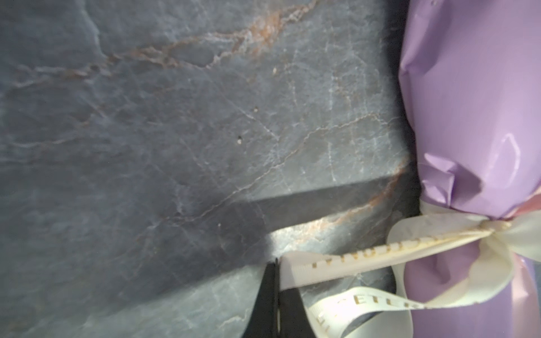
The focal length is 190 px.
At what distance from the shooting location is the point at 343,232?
0.121 m

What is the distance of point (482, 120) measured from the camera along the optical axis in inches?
3.16

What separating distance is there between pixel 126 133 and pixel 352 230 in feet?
0.424

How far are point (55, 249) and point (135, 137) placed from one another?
0.052 metres

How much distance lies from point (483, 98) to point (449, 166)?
0.035 meters

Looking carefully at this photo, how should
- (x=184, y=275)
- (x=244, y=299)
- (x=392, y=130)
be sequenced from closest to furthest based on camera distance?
(x=244, y=299), (x=184, y=275), (x=392, y=130)

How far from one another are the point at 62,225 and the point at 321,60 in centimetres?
12.8

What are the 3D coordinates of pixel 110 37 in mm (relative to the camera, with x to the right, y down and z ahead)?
(-58, -42, 67)

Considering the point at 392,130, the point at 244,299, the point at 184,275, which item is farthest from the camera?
the point at 392,130

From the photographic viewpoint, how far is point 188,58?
7.6 cm

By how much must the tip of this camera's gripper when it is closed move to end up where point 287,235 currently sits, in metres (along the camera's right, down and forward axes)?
(0.008, -0.014, 0.014)

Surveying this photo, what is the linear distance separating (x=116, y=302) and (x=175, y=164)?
2.60 inches

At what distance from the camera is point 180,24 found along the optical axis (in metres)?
0.073

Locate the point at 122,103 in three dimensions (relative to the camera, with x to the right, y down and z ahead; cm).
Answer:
(-5.8, -2.2, 7.2)

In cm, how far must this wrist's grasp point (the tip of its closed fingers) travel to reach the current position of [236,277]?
2.3

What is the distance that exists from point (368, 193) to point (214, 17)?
0.390 feet

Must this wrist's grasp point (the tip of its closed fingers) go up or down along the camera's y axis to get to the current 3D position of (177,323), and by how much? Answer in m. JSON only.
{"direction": "down", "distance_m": 0.025}

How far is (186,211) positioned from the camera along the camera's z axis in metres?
0.088

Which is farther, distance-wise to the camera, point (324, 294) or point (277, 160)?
point (324, 294)

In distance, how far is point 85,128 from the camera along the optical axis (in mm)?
70

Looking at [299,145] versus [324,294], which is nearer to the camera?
[299,145]

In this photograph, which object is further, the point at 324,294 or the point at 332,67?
the point at 324,294

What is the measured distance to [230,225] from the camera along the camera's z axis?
96mm

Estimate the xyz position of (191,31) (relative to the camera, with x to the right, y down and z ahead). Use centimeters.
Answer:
(-3.2, -4.9, 7.4)

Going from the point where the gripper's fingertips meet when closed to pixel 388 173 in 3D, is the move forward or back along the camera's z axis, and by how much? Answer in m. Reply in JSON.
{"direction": "forward", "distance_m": 0.029}

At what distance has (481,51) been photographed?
0.073 metres

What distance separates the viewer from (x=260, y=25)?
3.22 inches
